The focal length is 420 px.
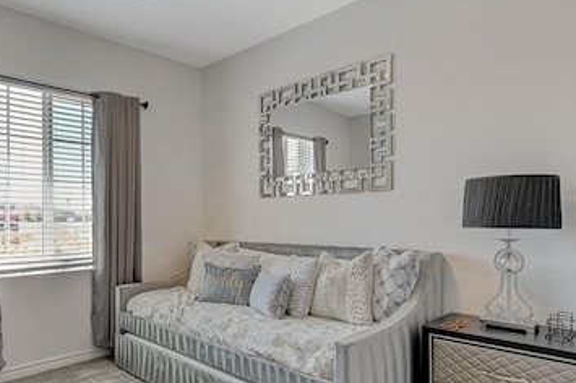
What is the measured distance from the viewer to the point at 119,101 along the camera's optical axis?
138 inches

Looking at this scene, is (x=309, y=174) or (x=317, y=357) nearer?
(x=317, y=357)

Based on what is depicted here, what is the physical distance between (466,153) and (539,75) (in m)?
0.51

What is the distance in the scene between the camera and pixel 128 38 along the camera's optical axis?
3549 millimetres

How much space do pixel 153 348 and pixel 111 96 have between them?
2.08 metres

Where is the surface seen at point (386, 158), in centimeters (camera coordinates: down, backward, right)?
(-21, -303, 63)

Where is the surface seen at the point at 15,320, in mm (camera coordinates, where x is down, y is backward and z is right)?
(961, -2816, -2034)

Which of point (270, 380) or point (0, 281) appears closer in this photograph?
point (270, 380)

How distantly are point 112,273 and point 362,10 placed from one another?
2.77m

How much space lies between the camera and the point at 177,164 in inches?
160

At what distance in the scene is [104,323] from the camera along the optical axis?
328cm

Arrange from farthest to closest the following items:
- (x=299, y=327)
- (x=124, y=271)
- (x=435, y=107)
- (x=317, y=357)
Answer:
(x=124, y=271) → (x=435, y=107) → (x=299, y=327) → (x=317, y=357)

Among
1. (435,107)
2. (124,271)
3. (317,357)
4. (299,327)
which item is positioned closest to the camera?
(317,357)

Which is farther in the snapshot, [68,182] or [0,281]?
[68,182]

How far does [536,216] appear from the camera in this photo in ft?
6.84

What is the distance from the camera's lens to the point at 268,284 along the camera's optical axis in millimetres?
2758

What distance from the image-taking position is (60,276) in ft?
10.2

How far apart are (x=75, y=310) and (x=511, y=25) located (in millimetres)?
3532

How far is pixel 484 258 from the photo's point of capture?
2617 millimetres

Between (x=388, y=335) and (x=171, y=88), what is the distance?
304cm

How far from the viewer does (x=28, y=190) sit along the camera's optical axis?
9.83 ft

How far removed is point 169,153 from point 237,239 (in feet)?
3.46

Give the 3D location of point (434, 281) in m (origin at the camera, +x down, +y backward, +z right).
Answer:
(0.54, -2.63, 0.83)
